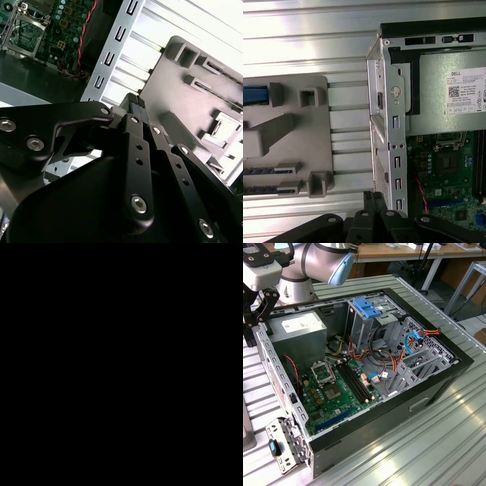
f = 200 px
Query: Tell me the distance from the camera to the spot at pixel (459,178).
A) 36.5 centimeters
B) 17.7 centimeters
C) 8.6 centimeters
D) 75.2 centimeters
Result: A
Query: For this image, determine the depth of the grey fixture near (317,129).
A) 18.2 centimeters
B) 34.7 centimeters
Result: B
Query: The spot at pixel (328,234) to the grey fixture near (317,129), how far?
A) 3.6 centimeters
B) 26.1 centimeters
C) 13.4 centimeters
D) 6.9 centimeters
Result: B
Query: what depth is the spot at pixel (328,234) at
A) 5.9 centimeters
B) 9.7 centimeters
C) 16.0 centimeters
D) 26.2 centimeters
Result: B
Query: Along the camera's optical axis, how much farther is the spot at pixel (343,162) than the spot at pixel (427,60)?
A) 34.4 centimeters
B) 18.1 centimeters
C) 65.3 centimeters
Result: B
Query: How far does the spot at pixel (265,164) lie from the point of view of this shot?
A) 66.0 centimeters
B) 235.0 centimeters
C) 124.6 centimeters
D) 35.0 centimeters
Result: D
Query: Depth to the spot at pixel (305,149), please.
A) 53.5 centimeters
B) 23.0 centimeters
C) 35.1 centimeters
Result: C
